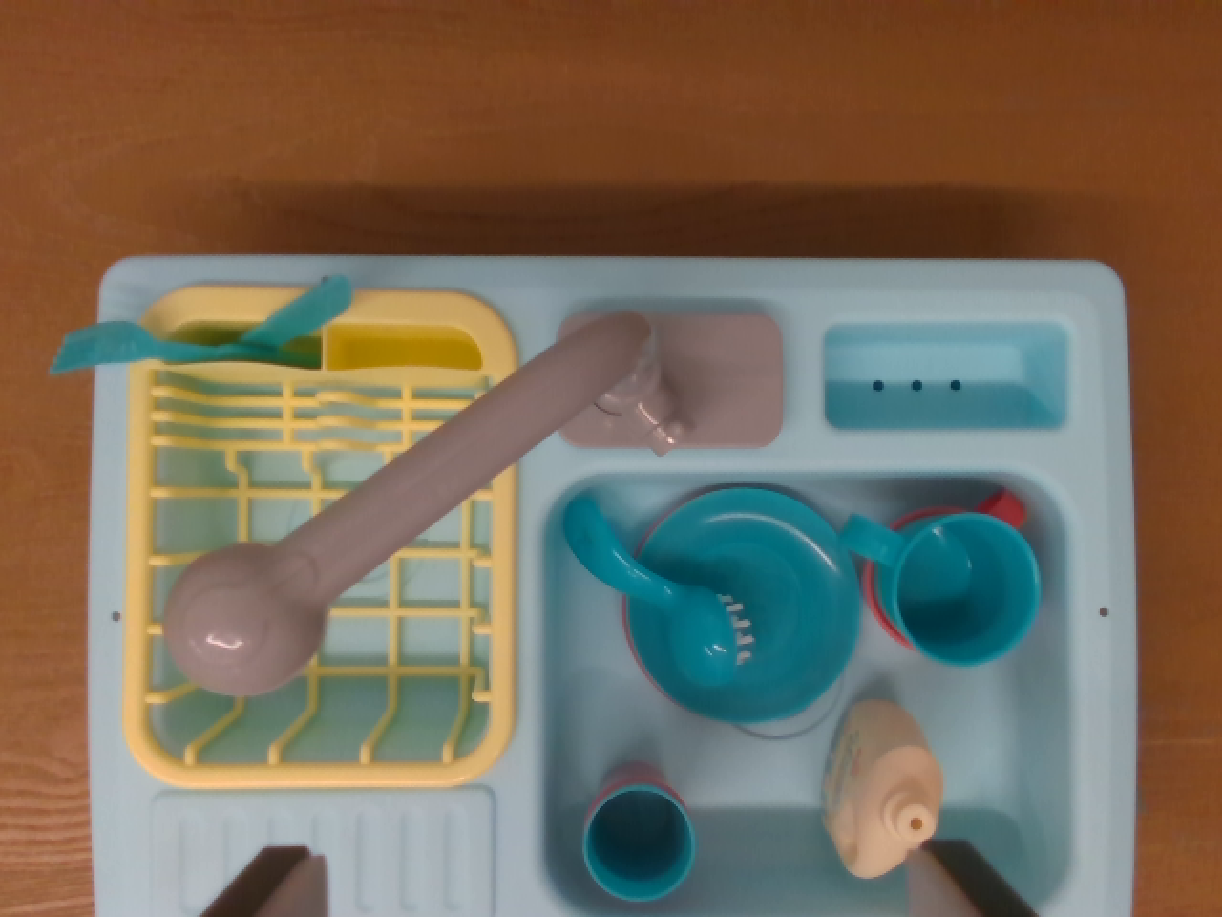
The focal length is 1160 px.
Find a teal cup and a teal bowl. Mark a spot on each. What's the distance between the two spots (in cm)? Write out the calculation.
Teal cup: at (957, 577), depth ≈ 47.9 cm
Teal bowl: at (757, 545), depth ≈ 49.3 cm
Difference across the image ≈ 8.1 cm
Depth difference = 49.3 - 47.9 = 1.4 cm
Total distance = √(difference across the image² + depth difference²) = √(8.1² + 1.4²) = 8.2 cm
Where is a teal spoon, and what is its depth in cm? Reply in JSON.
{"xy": [711, 639], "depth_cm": 46.0}
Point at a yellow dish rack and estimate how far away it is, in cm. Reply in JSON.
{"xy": [239, 447], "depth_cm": 47.5}
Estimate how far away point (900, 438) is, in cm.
44.0
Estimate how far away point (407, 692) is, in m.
0.489
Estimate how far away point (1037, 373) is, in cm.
47.0
